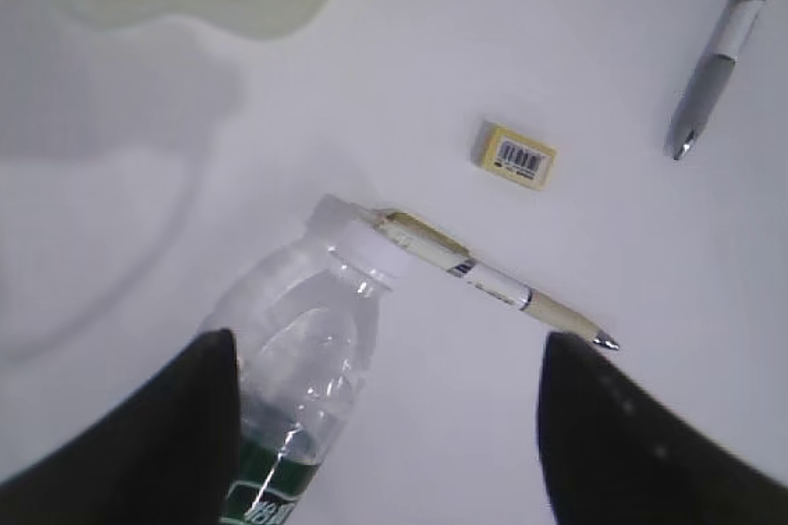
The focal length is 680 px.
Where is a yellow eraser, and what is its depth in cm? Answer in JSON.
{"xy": [514, 156], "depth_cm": 32.9}
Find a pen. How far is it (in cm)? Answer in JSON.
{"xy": [421, 240], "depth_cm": 33.3}
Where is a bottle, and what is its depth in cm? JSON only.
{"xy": [300, 314], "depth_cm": 33.3}
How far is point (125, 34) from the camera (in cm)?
31.6
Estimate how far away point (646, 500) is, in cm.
7.8
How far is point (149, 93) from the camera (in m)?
0.319
